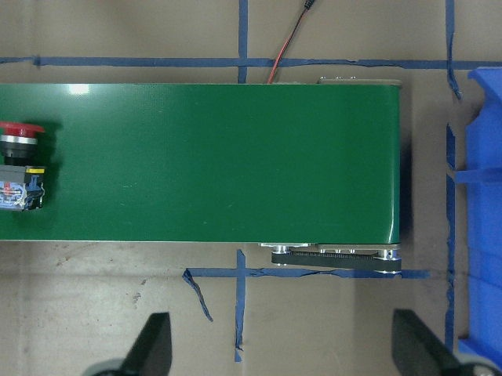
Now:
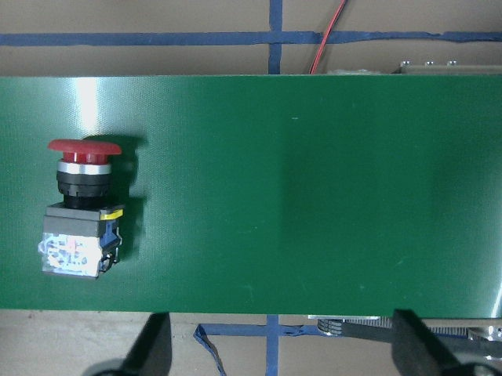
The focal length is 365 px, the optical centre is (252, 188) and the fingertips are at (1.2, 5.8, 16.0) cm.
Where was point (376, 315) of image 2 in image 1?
[306, 242]
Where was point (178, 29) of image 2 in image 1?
[174, 55]
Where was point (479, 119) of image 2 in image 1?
[370, 113]
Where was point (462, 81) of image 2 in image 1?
[357, 89]
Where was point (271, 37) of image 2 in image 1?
[240, 61]
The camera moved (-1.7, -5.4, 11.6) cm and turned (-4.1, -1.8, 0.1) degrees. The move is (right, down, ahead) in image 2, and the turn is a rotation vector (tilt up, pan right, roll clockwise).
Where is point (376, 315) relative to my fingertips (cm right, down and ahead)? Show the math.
In image 1: (306, 242)
Lens distortion: small
With the camera's turn undone = (306, 242) rotated by (4.1, 1.8, -0.1) degrees = (317, 216)
Parallax in y = 216 − 315 = -99 px
Pixels from centre = 216 − 188 = 28 px
Depth = (focal length × move down − pixels from centre × move ahead) / parallax = (365 × (-5.4) − 28 × 11.6) / (-99) = (-1971 − 324.8) / (-99) = -2295.8 / (-99) = 23.2 cm
Right of the camera = (x − centre x) × depth / focal length = (376 − 252) × 23.2 / 365 = 7.9 cm
Down from the camera = (y − centre y) × depth / focal length = (315 − 188) × 23.2 / 365 = 8.1 cm
Offset = (right, down, depth) − fingertips = (7.9, 8.1, 23.2) − (1.2, 5.8, 16.0) = (6.7, 2.3, 7.2) cm
Would the fingertips close on that exact spot? no
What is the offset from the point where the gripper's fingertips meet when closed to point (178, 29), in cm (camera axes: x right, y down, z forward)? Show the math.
In image 1: (174, 55)
Lens distortion: small
With the camera's turn undone = (174, 55) rotated by (4.1, 1.8, -0.1) degrees = (184, 26)
Parallax in x = 184 − 178 = 6 px, too small to triangulate
Depth ≈ 29.2 cm
Right of the camera = (x − centre x) × depth / focal length = (178 − 252) × 29.2 / 365 = -5.9 cm
Down from the camera = (y − centre y) × depth / focal length = (29 − 188) × 29.2 / 365 = -12.7 cm
Offset = (right, down, depth) − fingertips = (-5.9, -12.7, 29.2) − (1.2, 5.8, 16.0) = (-7.1, -18.5, 13.2) cm
Would the fingertips close on that exact spot? no
